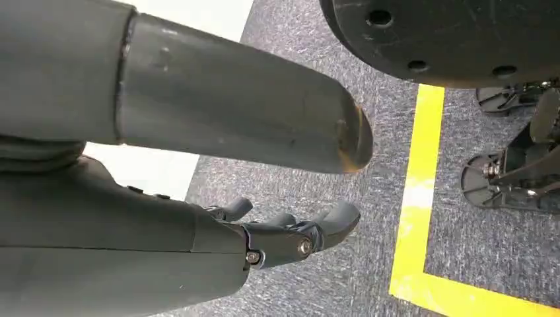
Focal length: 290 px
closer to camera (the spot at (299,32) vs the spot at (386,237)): The spot at (386,237)
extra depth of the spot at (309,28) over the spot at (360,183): 419 millimeters
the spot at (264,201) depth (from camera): 1055 millimeters
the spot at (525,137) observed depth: 423 millimeters
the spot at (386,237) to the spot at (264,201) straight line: 485 millimeters
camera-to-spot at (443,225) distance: 603 millimeters
